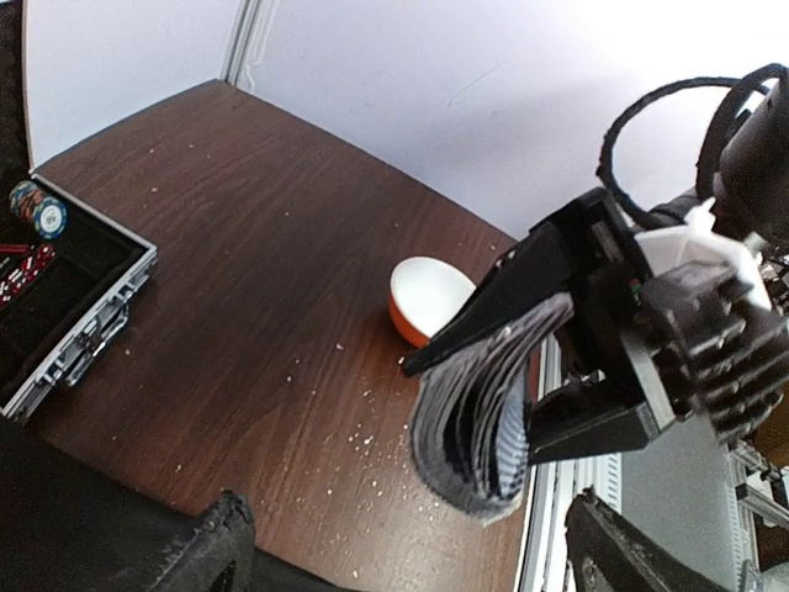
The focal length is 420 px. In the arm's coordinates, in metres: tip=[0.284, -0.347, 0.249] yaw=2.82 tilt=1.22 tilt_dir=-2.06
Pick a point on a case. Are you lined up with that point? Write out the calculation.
Case: pixel (64, 320)
Going straight down, the gripper lands at: (283, 578)
Error right in the picture ≈ -0.216 m
Error up in the picture ≈ 0.136 m
Picture right, in the arm's axes = (cos(yaw), sin(yaw)) = (cos(2.82), sin(2.82)) = (-0.949, 0.316)
Picture up, in the arm's axes = (-sin(yaw), cos(yaw)) = (-0.316, -0.949)
Move = error right × picture right + error up × picture up = -0.216 × (-0.949, 0.316) + 0.136 × (-0.316, -0.949) = (0.162, -0.197) m
New position = tip + move = (0.284, -0.347) + (0.162, -0.197) = (0.446, -0.544) m
Distance to move = √(0.162² + (-0.197)²) = 0.255 m
Lined up (within 0.02 m)? 0.255 ≥ 0.02, so no
